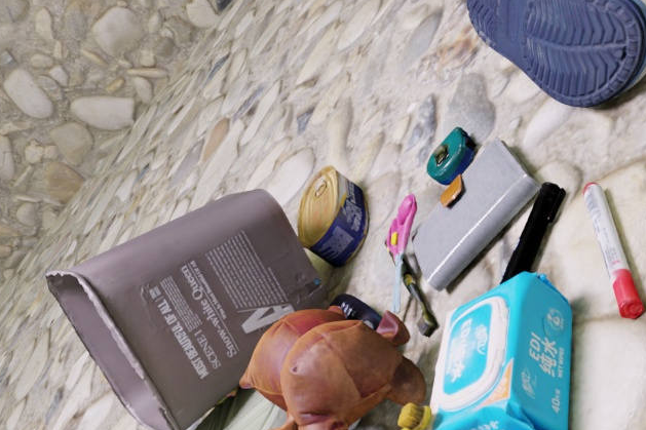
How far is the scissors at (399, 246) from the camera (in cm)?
88.4
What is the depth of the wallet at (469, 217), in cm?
85.1
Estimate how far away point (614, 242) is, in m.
0.666
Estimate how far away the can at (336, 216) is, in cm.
108.8
